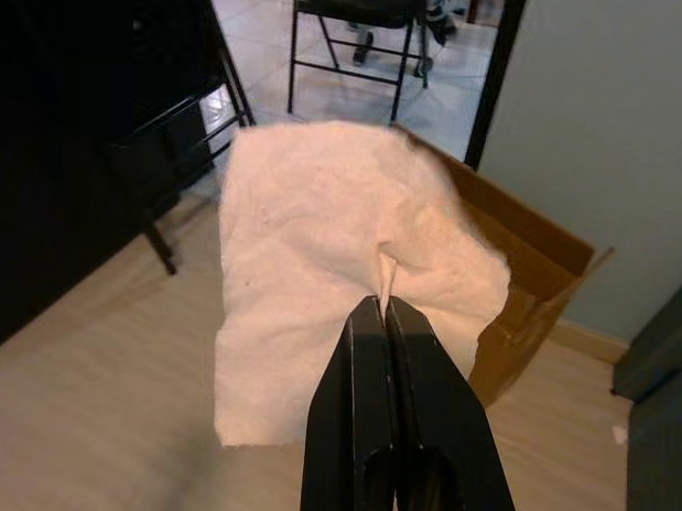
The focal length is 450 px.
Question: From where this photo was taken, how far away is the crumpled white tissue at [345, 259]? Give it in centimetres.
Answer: 12.2 centimetres

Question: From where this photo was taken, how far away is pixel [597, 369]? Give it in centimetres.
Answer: 92.2 centimetres

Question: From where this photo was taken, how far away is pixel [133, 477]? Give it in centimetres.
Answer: 81.0 centimetres

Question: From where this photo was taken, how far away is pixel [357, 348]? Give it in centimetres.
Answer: 8.1 centimetres

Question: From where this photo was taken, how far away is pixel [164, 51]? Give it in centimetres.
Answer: 96.2 centimetres

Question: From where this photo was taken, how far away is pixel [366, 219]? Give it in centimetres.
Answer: 12.4 centimetres

